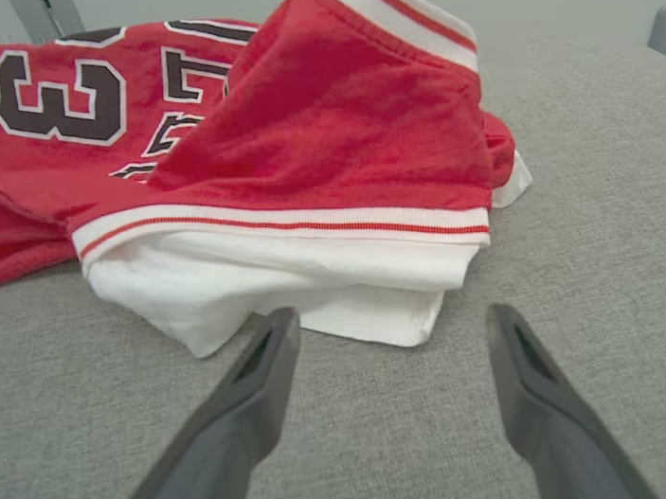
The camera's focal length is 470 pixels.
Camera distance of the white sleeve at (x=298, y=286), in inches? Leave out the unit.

6.9

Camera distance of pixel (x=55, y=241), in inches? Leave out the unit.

8.6

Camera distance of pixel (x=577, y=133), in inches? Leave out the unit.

10.3

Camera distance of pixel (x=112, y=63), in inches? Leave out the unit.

9.9

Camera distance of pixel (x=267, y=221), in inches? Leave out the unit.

7.2

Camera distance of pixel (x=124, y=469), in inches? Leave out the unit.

6.0

